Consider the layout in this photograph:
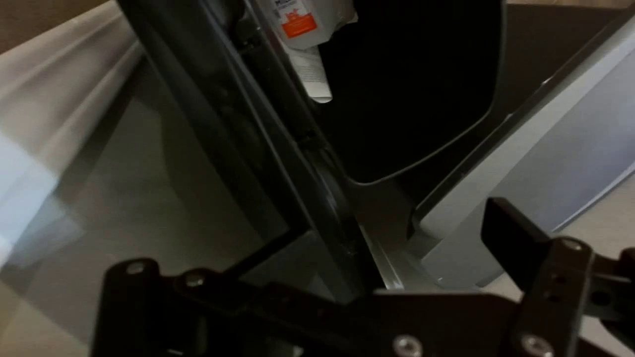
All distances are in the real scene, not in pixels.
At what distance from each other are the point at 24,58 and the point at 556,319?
0.30 metres

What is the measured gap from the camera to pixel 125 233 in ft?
0.65

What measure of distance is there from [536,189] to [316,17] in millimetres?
471

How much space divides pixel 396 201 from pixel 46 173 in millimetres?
530

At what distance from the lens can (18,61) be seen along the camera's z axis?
220 millimetres

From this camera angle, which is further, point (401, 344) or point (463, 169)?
point (463, 169)

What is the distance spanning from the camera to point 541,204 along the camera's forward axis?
1.737 feet

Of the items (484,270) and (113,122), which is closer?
(113,122)

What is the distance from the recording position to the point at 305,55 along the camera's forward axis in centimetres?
74.2

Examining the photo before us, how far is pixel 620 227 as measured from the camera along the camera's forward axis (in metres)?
0.73

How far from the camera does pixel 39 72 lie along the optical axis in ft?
0.73

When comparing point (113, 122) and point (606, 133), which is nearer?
point (113, 122)

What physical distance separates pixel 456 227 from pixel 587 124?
21.9 centimetres

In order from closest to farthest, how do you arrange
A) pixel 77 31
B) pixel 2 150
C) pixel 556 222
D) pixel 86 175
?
pixel 2 150 → pixel 86 175 → pixel 77 31 → pixel 556 222

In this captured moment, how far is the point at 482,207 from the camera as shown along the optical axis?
51.0 centimetres

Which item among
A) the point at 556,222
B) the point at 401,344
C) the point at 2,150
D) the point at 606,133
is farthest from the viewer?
the point at 556,222

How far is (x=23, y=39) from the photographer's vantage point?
795mm

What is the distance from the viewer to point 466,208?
1.674 feet

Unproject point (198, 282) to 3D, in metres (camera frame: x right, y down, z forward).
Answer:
(-0.033, 0.028, 0.100)

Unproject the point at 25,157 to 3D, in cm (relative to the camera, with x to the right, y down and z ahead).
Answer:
(-13.8, -1.0, 17.1)

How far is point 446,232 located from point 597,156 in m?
0.24

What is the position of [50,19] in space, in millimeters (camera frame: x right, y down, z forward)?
(-582, -347, 789)
